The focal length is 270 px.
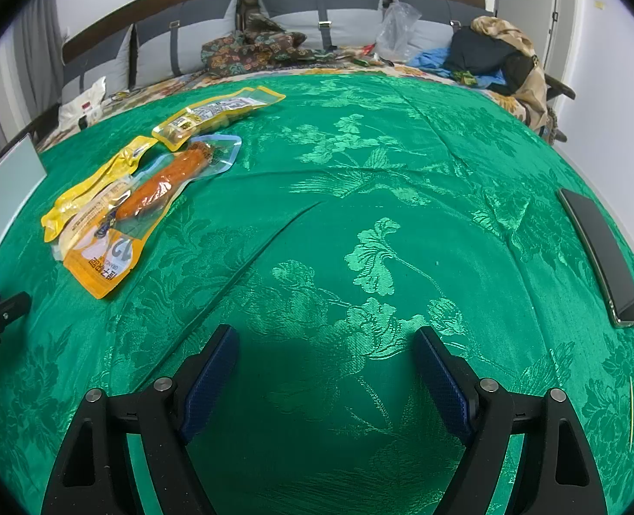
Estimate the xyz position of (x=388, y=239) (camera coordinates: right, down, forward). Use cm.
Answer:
(4.4, -1.1, 15.9)

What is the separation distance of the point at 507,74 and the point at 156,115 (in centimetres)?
124.5

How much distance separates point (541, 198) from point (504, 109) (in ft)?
1.09

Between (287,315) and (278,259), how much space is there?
0.04 metres

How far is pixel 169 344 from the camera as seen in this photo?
0.12 metres

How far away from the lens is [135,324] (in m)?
0.12

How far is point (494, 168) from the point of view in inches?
8.54

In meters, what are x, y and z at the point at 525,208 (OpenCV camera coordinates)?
(0.183, -0.043, 0.179)

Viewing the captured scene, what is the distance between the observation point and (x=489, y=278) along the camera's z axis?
0.453ft

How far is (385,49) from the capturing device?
84.4cm

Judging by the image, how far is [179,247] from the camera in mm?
158

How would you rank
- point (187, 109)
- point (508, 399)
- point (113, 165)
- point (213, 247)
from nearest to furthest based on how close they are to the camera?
point (508, 399) → point (213, 247) → point (113, 165) → point (187, 109)

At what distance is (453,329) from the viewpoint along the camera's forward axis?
12.1 centimetres

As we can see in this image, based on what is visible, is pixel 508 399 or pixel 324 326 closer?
pixel 508 399

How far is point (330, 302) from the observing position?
0.438 feet

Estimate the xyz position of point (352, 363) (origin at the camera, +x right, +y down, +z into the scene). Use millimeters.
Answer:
(16, 48, 114)

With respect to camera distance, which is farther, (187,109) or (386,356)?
(187,109)

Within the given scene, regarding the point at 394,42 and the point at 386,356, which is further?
the point at 394,42

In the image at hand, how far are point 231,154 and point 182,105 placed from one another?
10.40 inches

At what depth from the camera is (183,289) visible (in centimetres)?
13.9

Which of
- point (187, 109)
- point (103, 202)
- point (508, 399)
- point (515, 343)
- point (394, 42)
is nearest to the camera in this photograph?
point (508, 399)

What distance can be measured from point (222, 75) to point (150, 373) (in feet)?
3.19

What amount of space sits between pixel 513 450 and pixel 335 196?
0.19 m
